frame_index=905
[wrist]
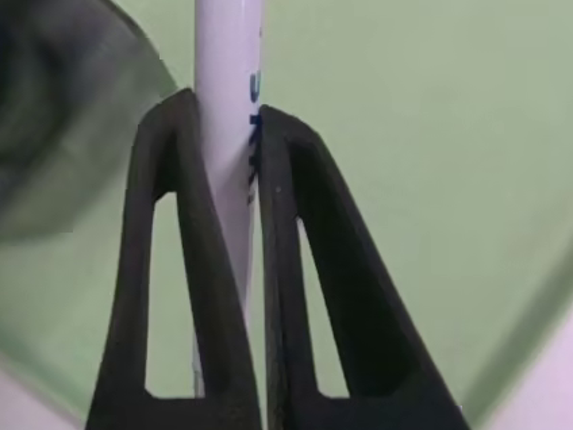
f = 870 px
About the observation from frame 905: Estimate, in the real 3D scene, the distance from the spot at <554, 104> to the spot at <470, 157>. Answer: 30 millimetres
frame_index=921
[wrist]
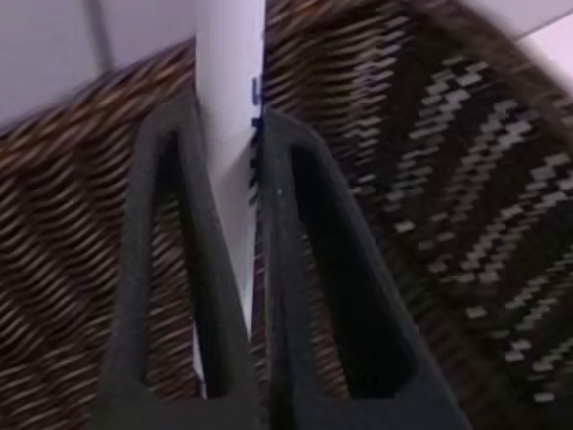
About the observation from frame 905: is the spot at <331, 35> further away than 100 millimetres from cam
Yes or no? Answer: Yes
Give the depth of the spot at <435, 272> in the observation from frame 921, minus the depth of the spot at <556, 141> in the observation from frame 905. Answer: 60 millimetres
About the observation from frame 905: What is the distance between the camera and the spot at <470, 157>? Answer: 282 millimetres
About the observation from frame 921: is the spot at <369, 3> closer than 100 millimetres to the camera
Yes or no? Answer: No
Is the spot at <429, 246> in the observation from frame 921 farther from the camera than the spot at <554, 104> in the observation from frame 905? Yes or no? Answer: Yes
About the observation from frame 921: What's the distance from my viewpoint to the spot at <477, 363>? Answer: 335 millimetres
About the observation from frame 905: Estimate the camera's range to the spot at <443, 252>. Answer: 282 millimetres
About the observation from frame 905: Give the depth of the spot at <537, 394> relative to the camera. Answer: 286 millimetres
